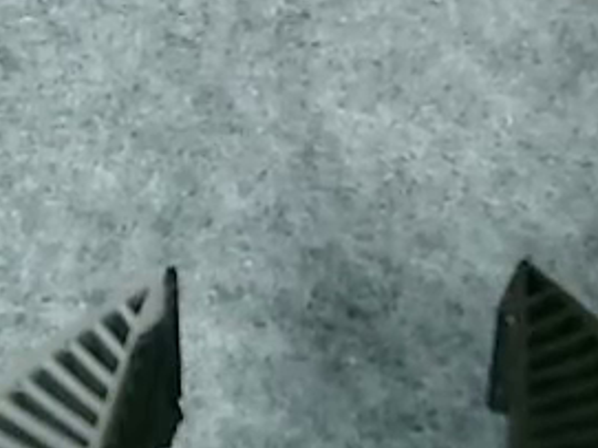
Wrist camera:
In the depth comparison of the spot at x=91, y=369 and the spot at x=340, y=356, the closer one is the spot at x=91, y=369.
Straight-line distance, the spot at x=387, y=199 to the spot at x=212, y=376: 0.038 m.
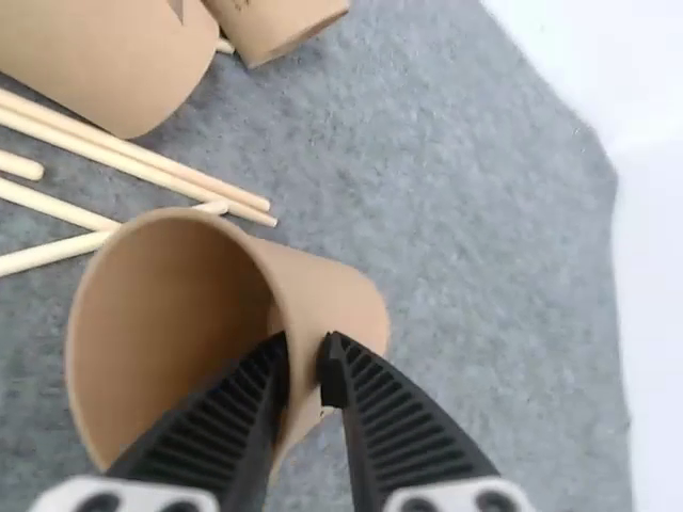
In the depth comparison of the spot at x=654, y=259 and the spot at x=195, y=110, the closer one is the spot at x=195, y=110.
Straight-line distance, the spot at x=654, y=259 to the spot at x=225, y=138: 0.406 m.
